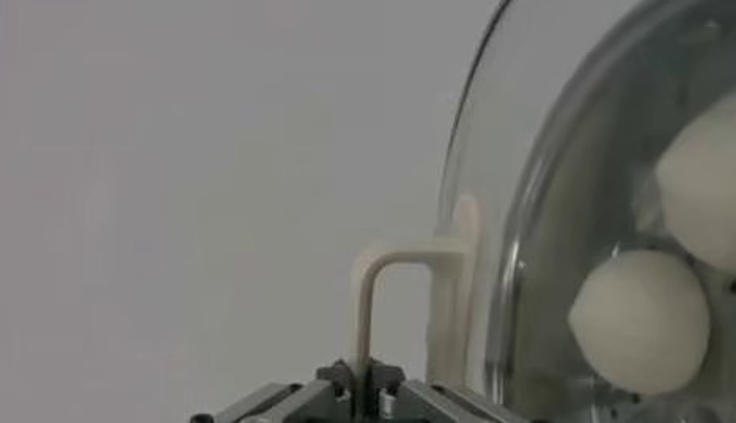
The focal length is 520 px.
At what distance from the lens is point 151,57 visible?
1.513ft

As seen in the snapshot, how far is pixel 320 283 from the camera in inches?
19.66

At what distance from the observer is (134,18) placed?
0.456m

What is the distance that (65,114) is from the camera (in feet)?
1.495

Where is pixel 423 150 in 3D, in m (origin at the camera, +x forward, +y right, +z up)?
(0.500, 0.052, 0.057)

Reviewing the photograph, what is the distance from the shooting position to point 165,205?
474 millimetres

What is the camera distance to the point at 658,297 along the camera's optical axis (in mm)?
254

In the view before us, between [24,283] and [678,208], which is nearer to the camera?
[678,208]

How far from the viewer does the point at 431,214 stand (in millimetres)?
505

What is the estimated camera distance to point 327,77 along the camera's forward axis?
0.483 meters

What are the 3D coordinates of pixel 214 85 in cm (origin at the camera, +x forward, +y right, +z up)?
(47.0, -14.0, 11.4)

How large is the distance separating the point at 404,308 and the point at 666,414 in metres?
0.274

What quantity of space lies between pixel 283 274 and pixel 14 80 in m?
0.297

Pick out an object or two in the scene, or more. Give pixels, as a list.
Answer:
- cover (650, 235)

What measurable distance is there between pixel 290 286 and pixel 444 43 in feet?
0.888

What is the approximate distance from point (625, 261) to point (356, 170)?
0.269 metres

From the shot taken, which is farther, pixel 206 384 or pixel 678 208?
pixel 206 384
